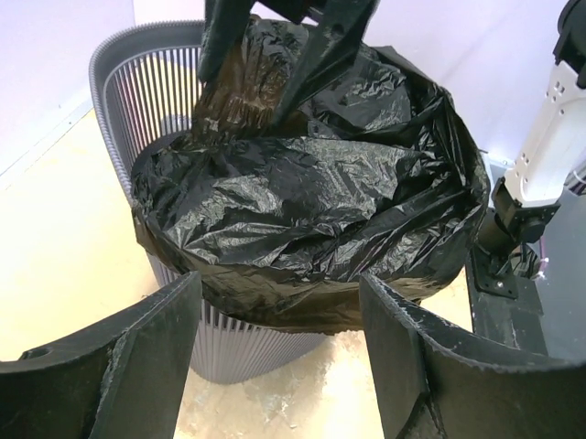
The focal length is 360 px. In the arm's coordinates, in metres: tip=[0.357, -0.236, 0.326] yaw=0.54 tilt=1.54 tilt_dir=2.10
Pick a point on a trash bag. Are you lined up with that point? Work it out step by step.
Trash bag: pixel (375, 187)
Spot straight below the gripper: (238, 427)
Offset right in the image: about 0.057 m
Offset up in the image: about 0.074 m
Image right, in the arm's axes = (cos(yaw), sin(yaw)) = (cos(0.54), sin(0.54)) = (0.858, 0.514)
Image up, in the arm's axes = (-sin(yaw), cos(yaw)) = (-0.514, 0.858)
Move = offset right * image right + offset up * image up = 0.057 * (0.858, 0.514) + 0.074 * (-0.514, 0.858) = (0.011, 0.093) m
Goal = tip + move = (0.357, -0.236) + (0.011, 0.093) = (0.368, -0.143) m
Length of the move = sqrt(0.011^2 + 0.093^2) = 0.094 m
Lined up (within 0.02 m)? 0.094 >= 0.02, so no
